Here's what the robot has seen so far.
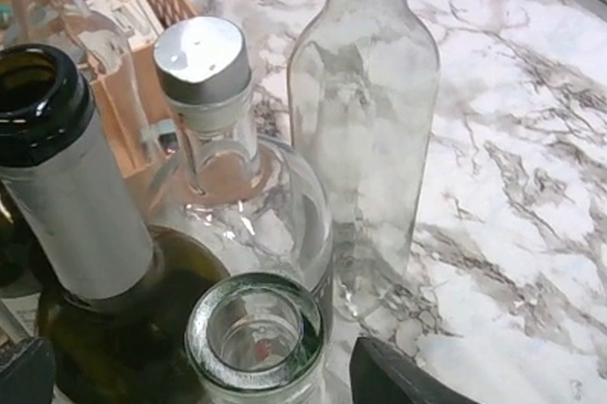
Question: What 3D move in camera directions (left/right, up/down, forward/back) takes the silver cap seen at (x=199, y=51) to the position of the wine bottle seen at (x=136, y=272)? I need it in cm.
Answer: Left by 1.6 cm, down by 7.6 cm and back by 3.9 cm

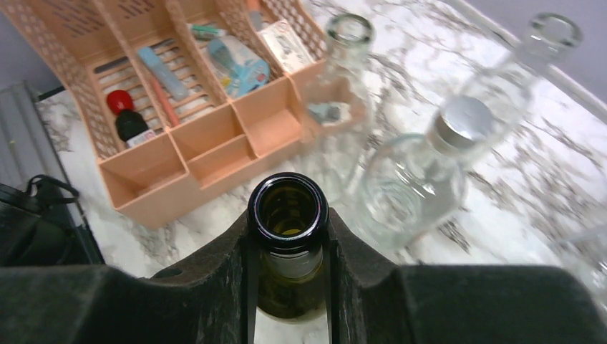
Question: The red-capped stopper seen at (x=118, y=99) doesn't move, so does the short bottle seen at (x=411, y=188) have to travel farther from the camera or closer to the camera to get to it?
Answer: Farther

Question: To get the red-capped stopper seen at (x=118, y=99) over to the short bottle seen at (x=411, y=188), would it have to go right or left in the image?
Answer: Right

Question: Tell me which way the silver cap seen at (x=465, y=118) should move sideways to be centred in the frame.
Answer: Left

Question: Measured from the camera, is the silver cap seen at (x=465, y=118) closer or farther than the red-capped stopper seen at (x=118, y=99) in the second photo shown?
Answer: Closer

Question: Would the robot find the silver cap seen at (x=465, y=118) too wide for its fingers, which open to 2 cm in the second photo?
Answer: Yes

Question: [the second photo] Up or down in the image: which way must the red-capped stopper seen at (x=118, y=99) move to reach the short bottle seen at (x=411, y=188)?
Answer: Down

